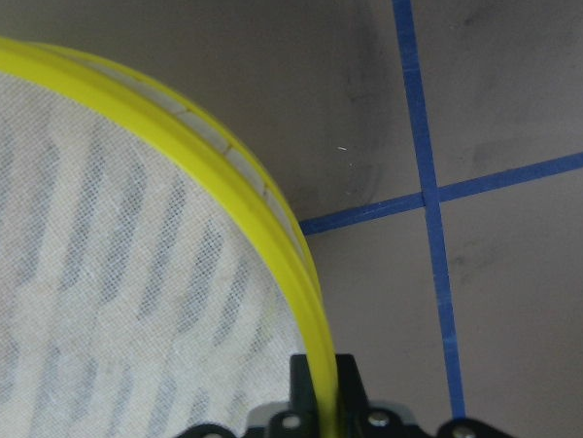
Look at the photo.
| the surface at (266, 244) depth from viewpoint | 4.6 in |
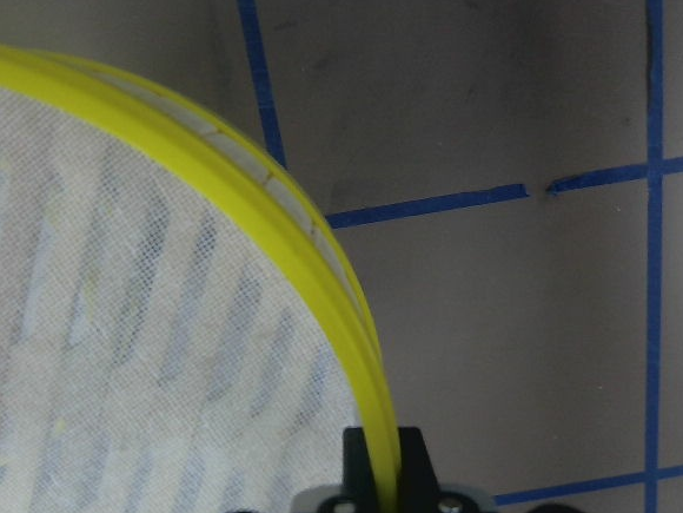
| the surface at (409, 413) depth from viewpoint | 15.6 in |
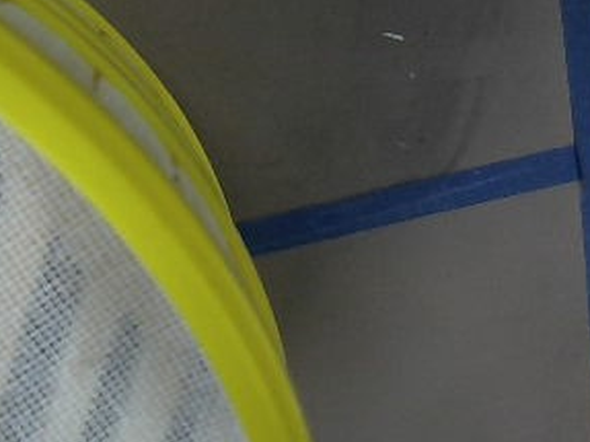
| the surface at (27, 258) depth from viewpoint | 5.5 in |
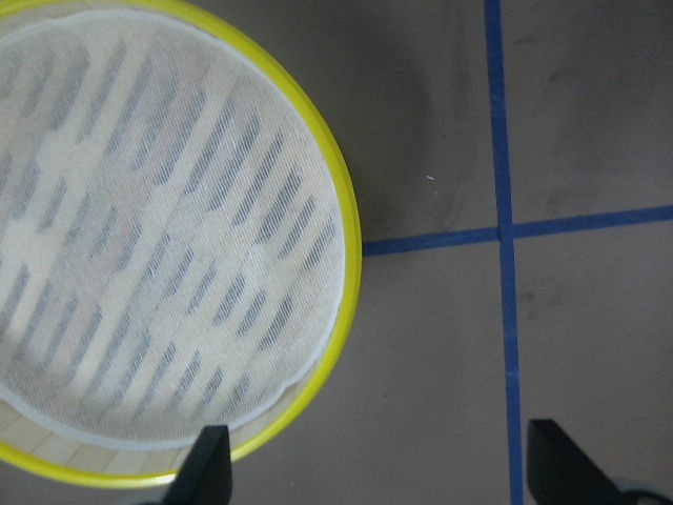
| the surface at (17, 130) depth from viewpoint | 8.7 in |
